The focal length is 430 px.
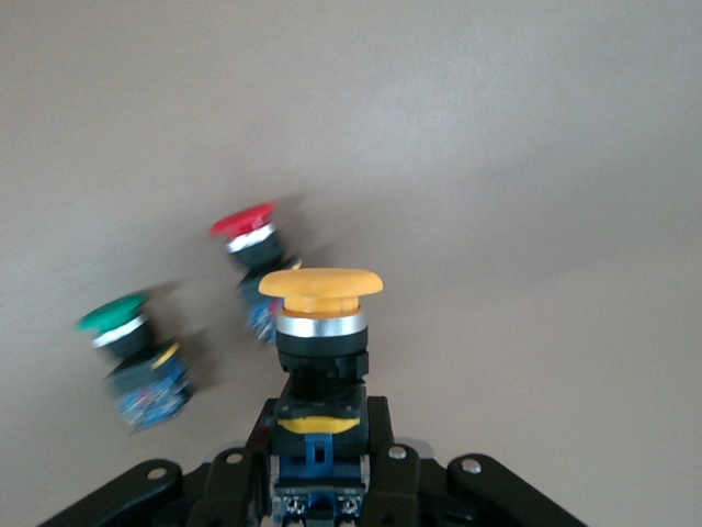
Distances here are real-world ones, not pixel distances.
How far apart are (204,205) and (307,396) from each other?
18.2 centimetres

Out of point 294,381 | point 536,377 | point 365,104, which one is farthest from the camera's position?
point 536,377

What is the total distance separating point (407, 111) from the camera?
0.859 ft

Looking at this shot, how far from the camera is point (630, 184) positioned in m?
0.27

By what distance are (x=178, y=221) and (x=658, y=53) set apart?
317 millimetres

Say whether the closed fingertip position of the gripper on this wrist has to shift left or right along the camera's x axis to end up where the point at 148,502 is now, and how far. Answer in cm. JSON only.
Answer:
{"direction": "left", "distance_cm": 3.8}

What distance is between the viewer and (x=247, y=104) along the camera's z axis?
0.26 meters

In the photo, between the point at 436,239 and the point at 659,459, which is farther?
the point at 659,459

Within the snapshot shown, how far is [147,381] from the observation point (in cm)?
26.4

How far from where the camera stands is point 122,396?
0.867 feet

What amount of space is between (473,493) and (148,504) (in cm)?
7.7

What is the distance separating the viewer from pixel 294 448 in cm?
12.3

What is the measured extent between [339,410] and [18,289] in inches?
10.68

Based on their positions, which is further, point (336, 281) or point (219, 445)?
point (219, 445)

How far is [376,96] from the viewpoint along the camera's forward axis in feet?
0.85

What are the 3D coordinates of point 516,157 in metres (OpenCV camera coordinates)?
(0.103, -0.069, 0.269)

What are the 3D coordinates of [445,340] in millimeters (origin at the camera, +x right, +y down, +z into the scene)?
(64, 52, 294)

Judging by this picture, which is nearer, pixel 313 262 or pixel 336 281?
pixel 336 281

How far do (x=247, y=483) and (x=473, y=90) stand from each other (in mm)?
246

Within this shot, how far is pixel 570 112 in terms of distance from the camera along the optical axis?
0.26 metres

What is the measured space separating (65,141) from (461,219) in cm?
25.4

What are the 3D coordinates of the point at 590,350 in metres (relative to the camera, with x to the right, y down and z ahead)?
(0.168, 0.060, 0.298)

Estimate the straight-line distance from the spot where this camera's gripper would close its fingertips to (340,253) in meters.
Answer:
0.13

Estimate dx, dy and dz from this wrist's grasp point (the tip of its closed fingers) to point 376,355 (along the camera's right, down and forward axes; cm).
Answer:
(2.7, 0.3, 13.2)

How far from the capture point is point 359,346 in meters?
0.14

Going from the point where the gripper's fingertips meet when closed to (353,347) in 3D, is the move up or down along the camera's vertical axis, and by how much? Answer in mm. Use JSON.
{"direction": "up", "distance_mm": 34}

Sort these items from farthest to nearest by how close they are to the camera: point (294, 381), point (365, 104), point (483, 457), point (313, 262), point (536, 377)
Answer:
point (536, 377)
point (313, 262)
point (365, 104)
point (294, 381)
point (483, 457)
